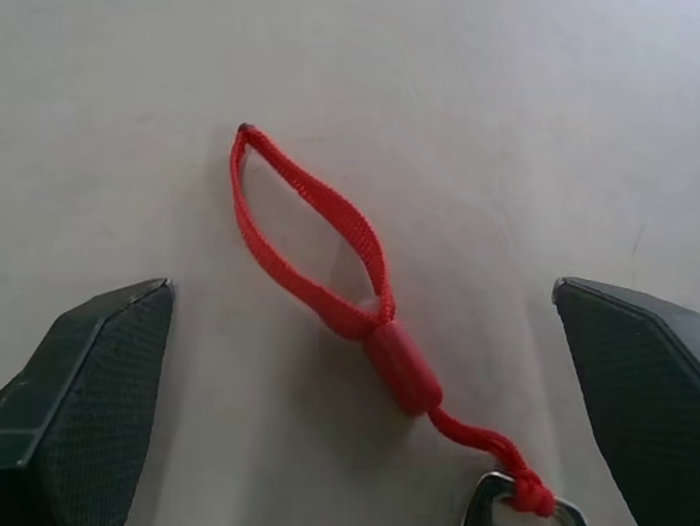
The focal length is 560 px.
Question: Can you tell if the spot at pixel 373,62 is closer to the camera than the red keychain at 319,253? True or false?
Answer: false

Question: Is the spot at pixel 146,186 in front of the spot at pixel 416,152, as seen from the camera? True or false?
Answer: true

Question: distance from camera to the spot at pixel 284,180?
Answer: about 11.8 cm

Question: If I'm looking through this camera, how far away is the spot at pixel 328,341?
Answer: about 10.5 cm

